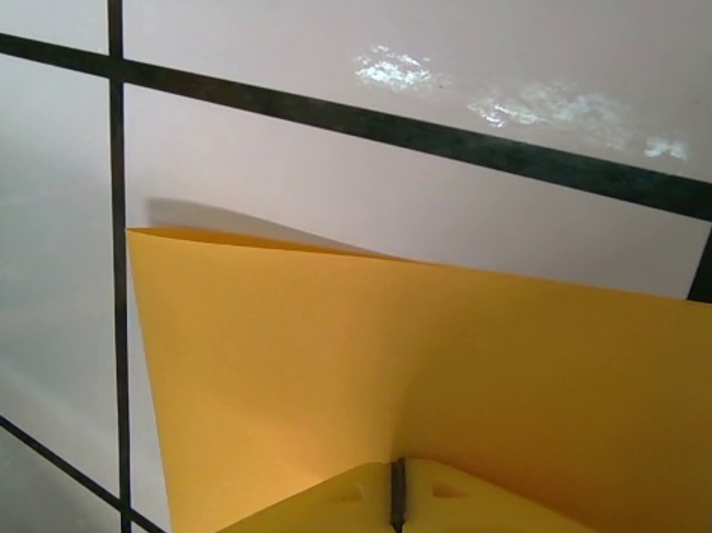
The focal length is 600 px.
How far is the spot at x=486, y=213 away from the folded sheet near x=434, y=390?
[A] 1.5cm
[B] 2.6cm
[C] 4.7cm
B
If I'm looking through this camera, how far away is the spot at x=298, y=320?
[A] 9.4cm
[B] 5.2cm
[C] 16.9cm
A
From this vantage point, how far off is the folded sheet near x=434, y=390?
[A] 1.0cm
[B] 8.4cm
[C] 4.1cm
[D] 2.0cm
B
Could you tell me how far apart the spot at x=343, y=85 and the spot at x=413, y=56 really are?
1.1cm
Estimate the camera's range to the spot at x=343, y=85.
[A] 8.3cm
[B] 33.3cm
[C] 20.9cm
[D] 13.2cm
A
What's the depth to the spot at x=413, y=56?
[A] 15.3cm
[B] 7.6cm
B
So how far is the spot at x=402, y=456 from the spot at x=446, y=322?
2.3cm
